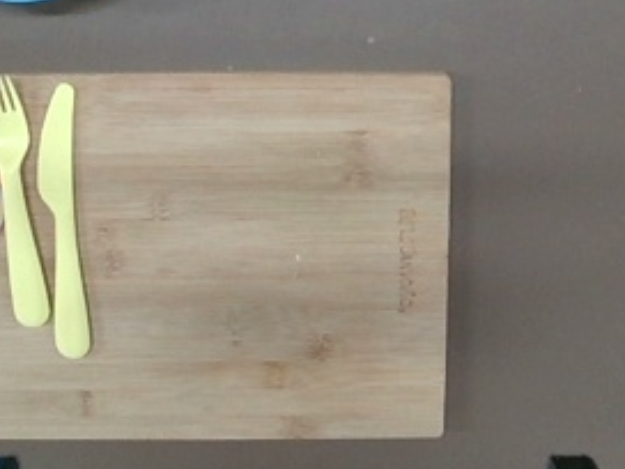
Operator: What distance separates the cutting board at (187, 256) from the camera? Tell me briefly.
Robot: Close to 0.565 meters.
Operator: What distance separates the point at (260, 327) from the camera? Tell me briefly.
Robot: Close to 0.576 meters.
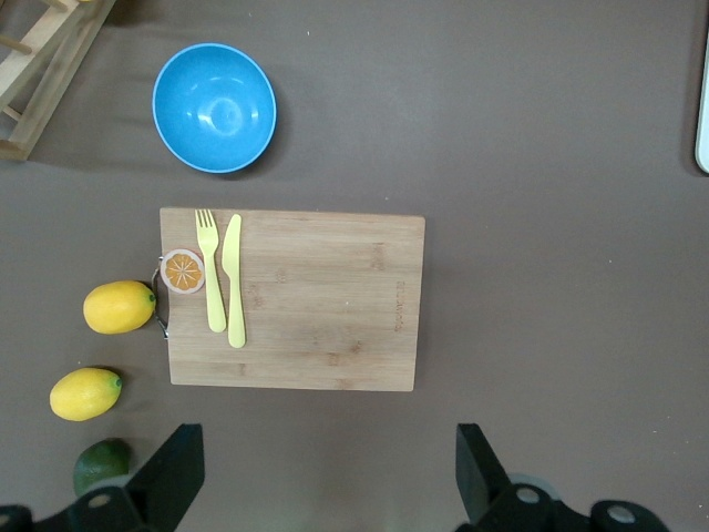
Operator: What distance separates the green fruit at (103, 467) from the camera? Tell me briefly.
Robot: Close to 0.558 meters.
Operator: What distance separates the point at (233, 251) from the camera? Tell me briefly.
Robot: Close to 0.537 meters.
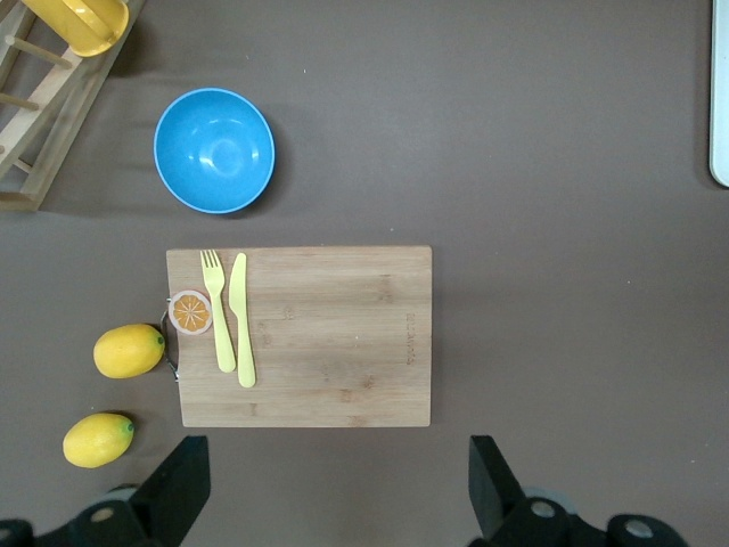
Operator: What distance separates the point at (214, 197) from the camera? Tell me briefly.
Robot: Close to 0.523 meters.
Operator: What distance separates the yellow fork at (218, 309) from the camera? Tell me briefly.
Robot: Close to 0.552 meters.
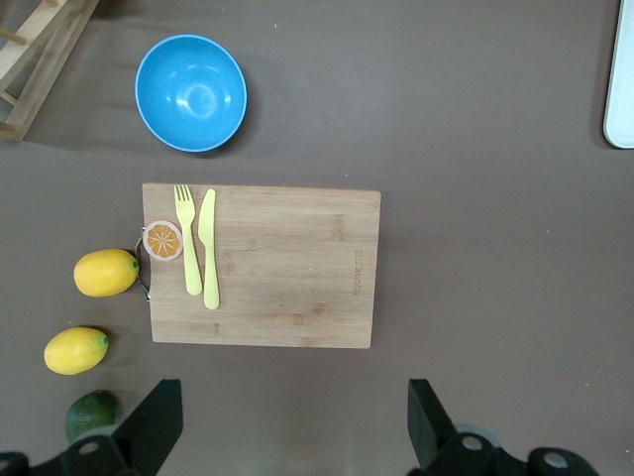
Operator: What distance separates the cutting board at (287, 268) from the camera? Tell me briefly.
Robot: Close to 0.553 meters.
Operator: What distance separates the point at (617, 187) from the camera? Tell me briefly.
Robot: Close to 0.545 meters.
